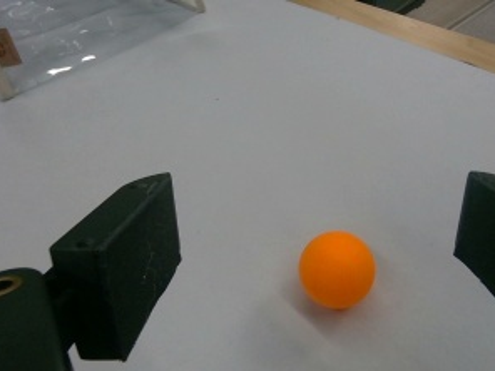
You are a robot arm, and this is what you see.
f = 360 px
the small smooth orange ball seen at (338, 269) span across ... 3.7 centimeters
